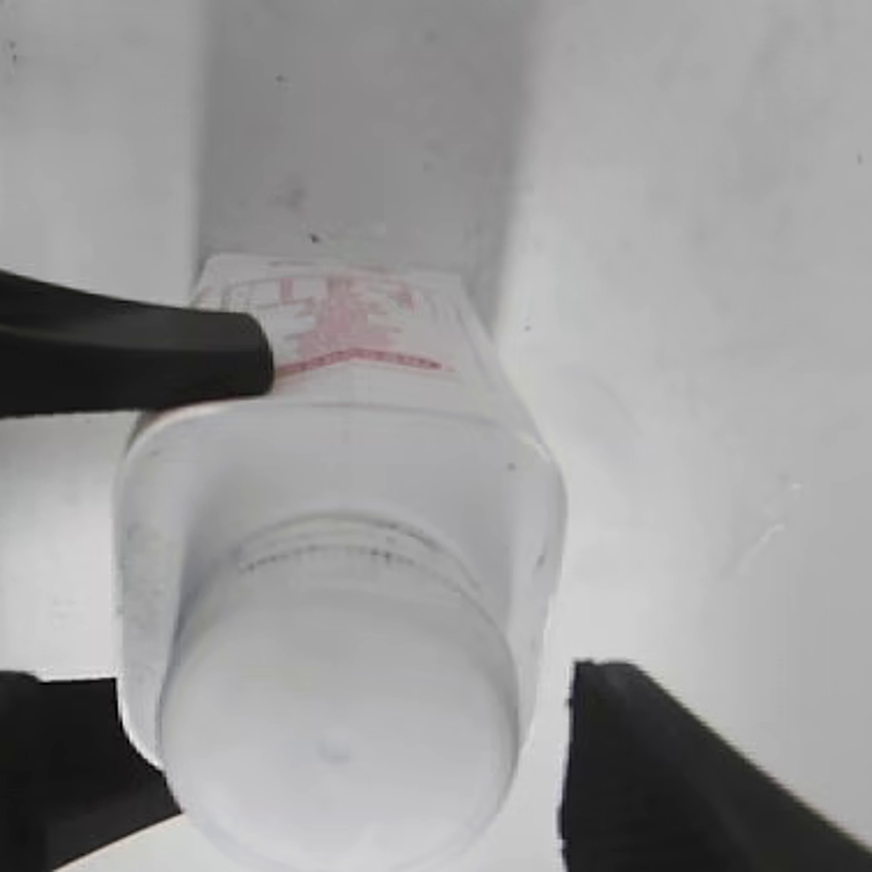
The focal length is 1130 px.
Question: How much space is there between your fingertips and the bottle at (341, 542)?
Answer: Approx. 2.3cm

